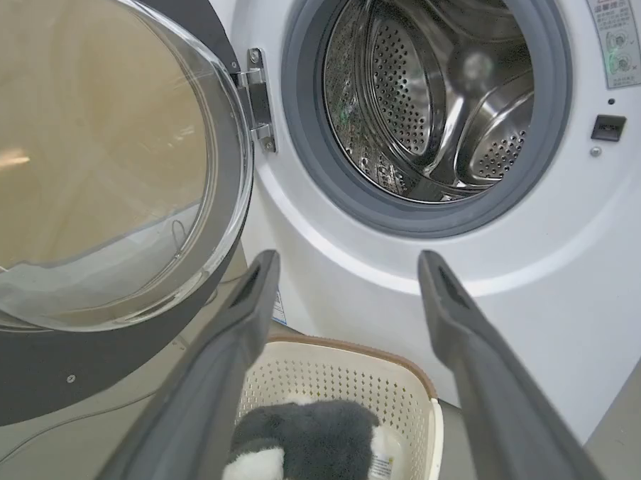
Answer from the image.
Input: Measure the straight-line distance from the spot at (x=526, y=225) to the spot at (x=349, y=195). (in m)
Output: 0.232 m
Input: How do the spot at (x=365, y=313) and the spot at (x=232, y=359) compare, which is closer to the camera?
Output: The spot at (x=232, y=359)
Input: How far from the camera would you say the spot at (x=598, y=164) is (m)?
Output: 0.297 m
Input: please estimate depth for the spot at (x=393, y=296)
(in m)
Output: 0.504 m
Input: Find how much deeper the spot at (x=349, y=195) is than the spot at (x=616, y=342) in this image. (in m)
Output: 0.156 m
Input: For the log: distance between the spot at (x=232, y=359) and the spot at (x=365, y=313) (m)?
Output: 0.498 m
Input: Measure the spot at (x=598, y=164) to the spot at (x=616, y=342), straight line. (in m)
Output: 0.196 m
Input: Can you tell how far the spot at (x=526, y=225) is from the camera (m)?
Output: 0.363 m
